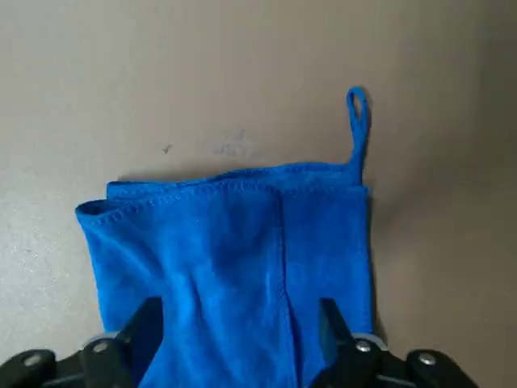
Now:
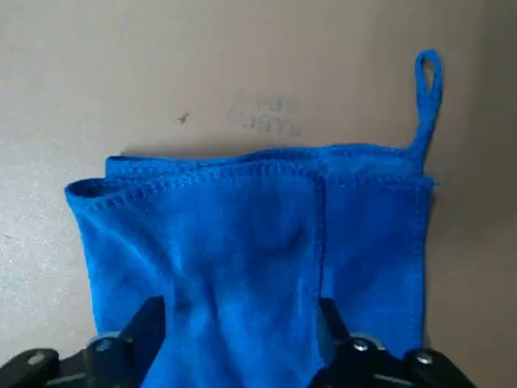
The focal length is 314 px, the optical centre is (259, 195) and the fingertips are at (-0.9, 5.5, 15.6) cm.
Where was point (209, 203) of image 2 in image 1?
[188, 215]
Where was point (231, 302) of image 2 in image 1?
[212, 295]
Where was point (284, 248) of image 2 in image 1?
[252, 249]
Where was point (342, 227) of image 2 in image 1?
[298, 229]
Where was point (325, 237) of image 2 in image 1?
[285, 238]
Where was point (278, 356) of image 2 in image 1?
[253, 339]
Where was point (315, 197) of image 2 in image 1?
[273, 206]
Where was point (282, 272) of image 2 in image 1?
[251, 268]
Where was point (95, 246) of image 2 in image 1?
[100, 254]
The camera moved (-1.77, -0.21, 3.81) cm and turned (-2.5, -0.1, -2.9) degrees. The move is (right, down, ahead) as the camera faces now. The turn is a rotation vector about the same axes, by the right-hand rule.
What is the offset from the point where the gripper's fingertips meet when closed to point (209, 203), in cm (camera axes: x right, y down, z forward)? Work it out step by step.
In image 1: (188, 215)
Lens distortion: small
Corrected for the turn = (188, 215) rotated by (2.5, 0.1, 2.9) degrees = (188, 198)
Parallax in x = 188 - 209 = -21 px
Pixels from centre = 188 - 259 = -71 px
Depth = (focal length · move right - pixels from centre · move ahead) / parallax = (314 · (-1.77) - (-71) · 3.81) / (-21) = (-555.78 - (-270.51)) / (-21) = -285.27 / (-21) = 13.6 cm
Right of the camera = (x - centre x) · depth / focal length = (209 - 259) · 13.6 / 314 = -2.2 cm
Down from the camera = (y - centre y) · depth / focal length = (203 - 195) · 13.6 / 314 = 0.3 cm
From the fingertips = (right, down, depth) - fingertips = (-2.2, 0.3, 13.6) - (-0.9, 5.5, 15.6) = (-1.3, -5.2, -2.0) cm
Between the fingers? no
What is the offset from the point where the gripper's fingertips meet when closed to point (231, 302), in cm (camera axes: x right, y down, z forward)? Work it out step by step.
In image 1: (212, 295)
Lens distortion: small
Corrected for the turn = (212, 295) rotated by (2.5, 0.1, 2.9) degrees = (209, 278)
Parallax in y = 278 - 302 = -24 px
Pixels from centre = 278 - 195 = 83 px
Depth = (focal length · move down - pixels from centre · move ahead) / parallax = (314 · (-0.21) - 83 · 3.81) / (-24) = (-65.94 - 316.23) / (-24) = -382.17 / (-24) = 15.9 cm
Right of the camera = (x - centre x) · depth / focal length = (231 - 259) · 15.9 / 314 = -1.4 cm
Down from the camera = (y - centre y) · depth / focal length = (302 - 195) · 15.9 / 314 = 5.4 cm
From the fingertips = (right, down, depth) - fingertips = (-1.4, 5.4, 15.9) - (-0.9, 5.5, 15.6) = (-0.5, -0.1, 0.3) cm
Between the fingers? yes
